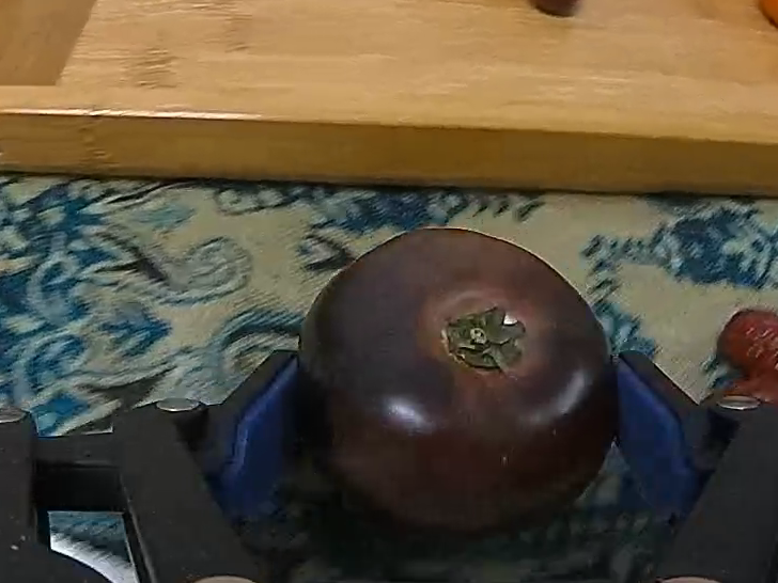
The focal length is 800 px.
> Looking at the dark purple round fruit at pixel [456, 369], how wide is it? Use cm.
Somewhere near 5.2 centimeters.
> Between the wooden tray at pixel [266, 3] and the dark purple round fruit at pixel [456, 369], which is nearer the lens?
The dark purple round fruit is closer to the camera.
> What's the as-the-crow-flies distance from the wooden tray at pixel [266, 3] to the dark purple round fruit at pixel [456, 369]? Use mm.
Around 180 millimeters.
